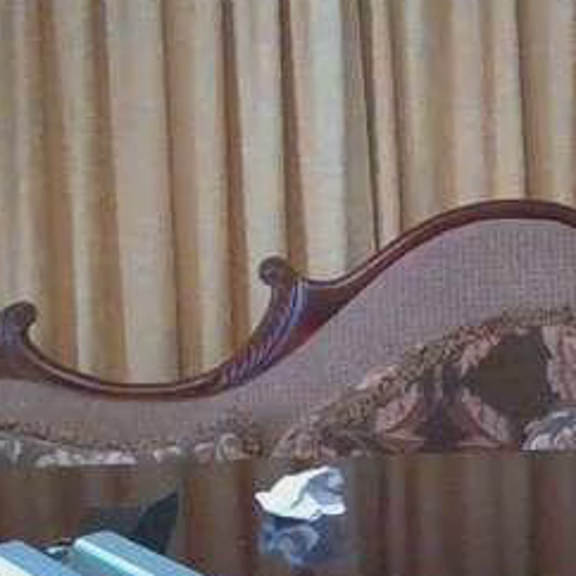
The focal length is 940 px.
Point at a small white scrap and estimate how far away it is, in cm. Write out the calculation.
Pixel: (305, 496)
Edges: (260, 506), (341, 488)
Apparent size = √((341 − 260)² + (506 − 488)²) = 83 px
Real size ≈ 6.1 cm
Distance from the camera = focal length × real size / apparent size = 940 × 6.1 / 83 = 69.1 cm
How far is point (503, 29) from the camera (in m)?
2.52
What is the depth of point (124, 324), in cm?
254.7
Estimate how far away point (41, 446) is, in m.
1.79
